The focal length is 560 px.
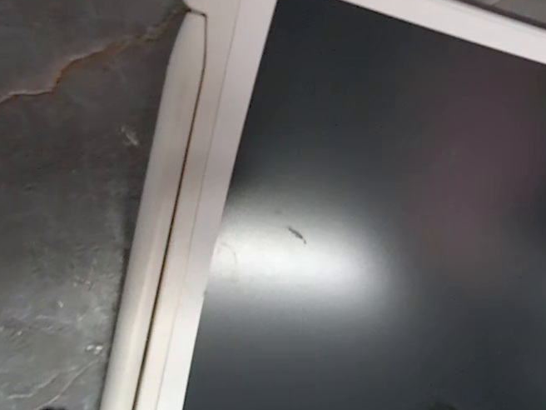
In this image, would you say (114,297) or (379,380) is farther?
(379,380)

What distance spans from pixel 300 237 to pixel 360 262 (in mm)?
20

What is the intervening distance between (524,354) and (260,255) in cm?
10.0

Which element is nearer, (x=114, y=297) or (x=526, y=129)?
(x=114, y=297)

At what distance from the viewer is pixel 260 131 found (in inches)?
5.55

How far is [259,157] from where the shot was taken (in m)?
0.143

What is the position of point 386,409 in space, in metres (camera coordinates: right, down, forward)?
(0.034, 0.057, 0.183)

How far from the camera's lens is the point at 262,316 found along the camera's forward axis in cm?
15.9

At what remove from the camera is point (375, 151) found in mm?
153

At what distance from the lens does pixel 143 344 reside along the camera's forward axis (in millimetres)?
149

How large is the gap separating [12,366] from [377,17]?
12.3cm

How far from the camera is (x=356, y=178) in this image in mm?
154

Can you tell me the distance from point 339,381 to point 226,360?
0.036 meters

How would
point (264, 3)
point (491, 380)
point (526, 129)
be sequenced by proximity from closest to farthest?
point (264, 3) < point (526, 129) < point (491, 380)

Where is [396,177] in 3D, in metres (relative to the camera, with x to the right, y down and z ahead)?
(0.034, -0.008, 0.158)

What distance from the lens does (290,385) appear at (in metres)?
0.169

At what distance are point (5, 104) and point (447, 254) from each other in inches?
5.01

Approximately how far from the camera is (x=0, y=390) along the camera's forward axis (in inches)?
5.59

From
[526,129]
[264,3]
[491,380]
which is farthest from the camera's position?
[491,380]

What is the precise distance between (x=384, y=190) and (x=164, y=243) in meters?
0.062

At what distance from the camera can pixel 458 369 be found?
0.187m

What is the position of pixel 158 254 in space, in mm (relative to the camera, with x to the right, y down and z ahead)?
(-29, 11, 143)

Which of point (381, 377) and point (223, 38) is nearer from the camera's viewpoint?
point (223, 38)
